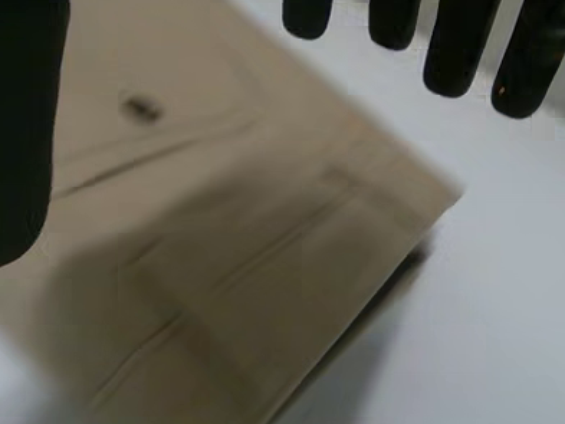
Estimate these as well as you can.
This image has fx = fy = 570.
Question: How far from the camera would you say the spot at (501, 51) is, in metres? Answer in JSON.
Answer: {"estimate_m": 0.622}

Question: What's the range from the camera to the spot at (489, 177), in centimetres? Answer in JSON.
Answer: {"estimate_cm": 46.8}

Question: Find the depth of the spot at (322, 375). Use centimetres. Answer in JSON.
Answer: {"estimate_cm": 29.1}

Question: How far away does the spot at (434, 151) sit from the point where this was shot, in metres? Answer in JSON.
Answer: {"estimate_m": 0.467}

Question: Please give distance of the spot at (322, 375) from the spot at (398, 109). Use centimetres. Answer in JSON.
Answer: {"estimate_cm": 28.3}

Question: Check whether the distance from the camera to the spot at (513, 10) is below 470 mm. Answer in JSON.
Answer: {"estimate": false}

